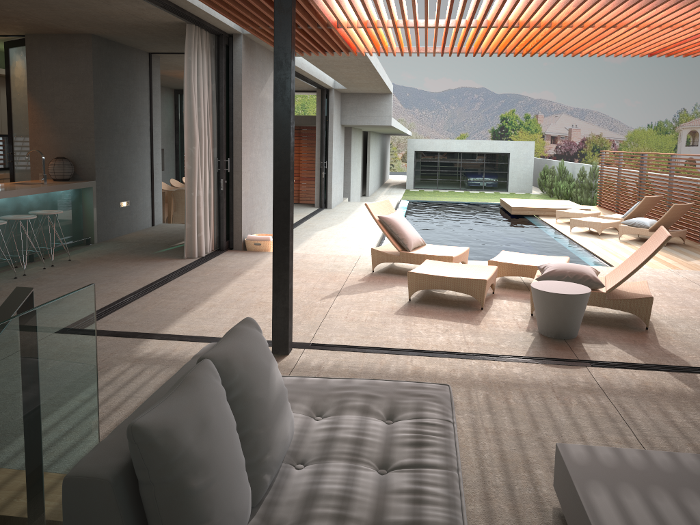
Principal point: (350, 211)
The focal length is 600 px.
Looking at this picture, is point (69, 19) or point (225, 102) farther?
point (225, 102)

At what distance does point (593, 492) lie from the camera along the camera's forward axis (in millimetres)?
2253

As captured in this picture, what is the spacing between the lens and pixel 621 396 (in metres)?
3.74

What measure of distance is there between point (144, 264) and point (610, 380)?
5380 mm

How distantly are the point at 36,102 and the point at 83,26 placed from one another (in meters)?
1.53

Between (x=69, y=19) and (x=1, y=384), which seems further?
(x=69, y=19)

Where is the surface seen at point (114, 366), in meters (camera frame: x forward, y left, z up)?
(4.05, 1.58, -1.04)

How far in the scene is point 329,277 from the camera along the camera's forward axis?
6.94 metres

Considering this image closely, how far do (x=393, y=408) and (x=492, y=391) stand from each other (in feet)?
4.60

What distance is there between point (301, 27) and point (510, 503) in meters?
5.50

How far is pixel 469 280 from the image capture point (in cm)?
571

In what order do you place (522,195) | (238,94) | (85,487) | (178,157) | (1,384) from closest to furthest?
(85,487) < (1,384) < (238,94) < (178,157) < (522,195)

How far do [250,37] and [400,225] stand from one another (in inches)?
139

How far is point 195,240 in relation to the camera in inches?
305

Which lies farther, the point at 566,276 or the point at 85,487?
the point at 566,276

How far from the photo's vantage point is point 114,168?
915 centimetres

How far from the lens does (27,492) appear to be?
192cm

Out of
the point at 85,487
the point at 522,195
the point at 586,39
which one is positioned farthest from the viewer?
the point at 522,195

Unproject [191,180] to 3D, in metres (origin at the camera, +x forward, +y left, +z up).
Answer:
(7.67, 2.02, 0.39)

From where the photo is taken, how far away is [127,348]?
174 inches

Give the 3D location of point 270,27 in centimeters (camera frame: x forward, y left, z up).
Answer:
(684, 90, 208)

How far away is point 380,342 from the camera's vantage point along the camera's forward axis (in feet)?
15.5

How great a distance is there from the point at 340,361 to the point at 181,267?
354 cm
